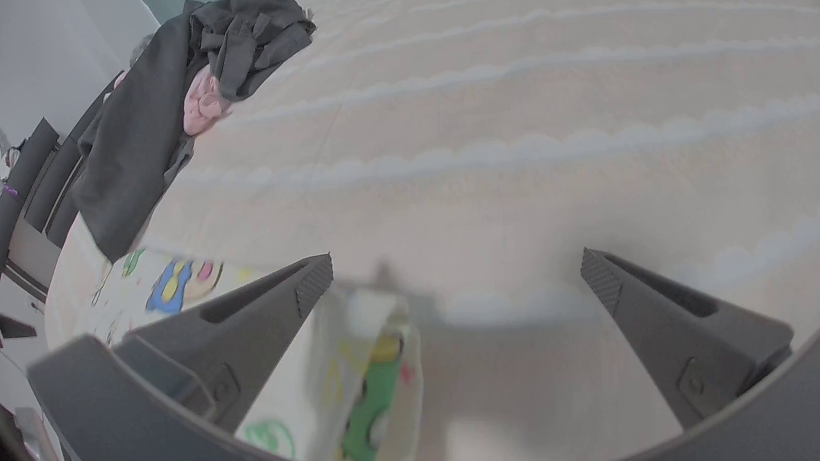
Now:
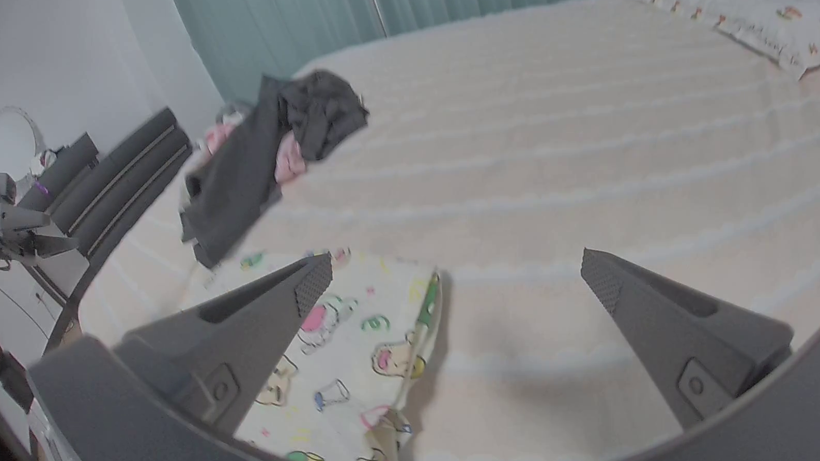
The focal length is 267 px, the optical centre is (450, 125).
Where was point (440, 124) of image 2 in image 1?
[412, 27]
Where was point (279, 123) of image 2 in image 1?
[190, 53]
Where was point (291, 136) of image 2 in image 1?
[207, 69]
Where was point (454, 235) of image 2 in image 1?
[442, 220]
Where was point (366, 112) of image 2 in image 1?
[310, 27]
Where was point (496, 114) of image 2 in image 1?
[499, 8]
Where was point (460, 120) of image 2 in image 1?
[442, 18]
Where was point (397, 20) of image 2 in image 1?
out of view
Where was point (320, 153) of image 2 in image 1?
[244, 87]
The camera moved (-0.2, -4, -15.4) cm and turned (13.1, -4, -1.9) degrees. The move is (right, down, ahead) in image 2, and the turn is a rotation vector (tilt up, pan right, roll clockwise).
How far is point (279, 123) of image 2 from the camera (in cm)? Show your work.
Same point in image 1: (190, 53)
Lens distortion: too large to triangulate
Depth ~ 46.2 cm
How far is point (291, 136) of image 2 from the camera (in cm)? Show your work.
Same point in image 1: (207, 69)
Lens distortion: too large to triangulate
Depth ~ 46.8 cm
